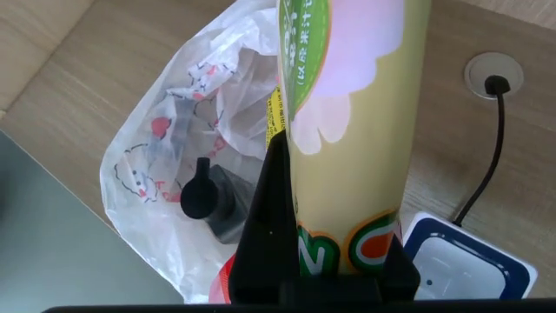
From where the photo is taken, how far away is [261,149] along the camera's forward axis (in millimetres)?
337

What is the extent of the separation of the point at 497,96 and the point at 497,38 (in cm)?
7.4

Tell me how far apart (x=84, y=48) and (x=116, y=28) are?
0.06 meters

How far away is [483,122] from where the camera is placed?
31.5cm

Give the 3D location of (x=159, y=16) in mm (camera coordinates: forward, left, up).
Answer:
(420, 179, 208)

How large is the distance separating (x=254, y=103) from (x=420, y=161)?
0.653 feet

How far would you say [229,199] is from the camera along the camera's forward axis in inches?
10.12

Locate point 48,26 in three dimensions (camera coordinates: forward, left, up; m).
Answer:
(0.449, 0.370, 0.208)

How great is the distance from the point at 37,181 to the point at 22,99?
3.339ft

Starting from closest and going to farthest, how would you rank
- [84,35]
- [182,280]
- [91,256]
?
[182,280], [84,35], [91,256]

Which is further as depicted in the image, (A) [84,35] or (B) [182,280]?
(A) [84,35]

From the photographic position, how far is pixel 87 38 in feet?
1.45

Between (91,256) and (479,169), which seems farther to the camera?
(91,256)

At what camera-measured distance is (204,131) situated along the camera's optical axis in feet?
1.11

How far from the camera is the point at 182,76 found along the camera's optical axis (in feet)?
0.96

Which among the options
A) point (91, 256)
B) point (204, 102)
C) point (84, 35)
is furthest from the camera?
point (91, 256)

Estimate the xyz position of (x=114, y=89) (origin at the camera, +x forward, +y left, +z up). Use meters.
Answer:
(0.405, 0.237, 0.097)

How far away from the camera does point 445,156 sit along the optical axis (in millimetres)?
313

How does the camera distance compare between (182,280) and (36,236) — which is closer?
(182,280)

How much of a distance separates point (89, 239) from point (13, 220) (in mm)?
427

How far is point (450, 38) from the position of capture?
346 millimetres

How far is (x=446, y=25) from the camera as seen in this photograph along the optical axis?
1.152 ft

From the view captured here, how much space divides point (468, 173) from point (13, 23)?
25.41 inches
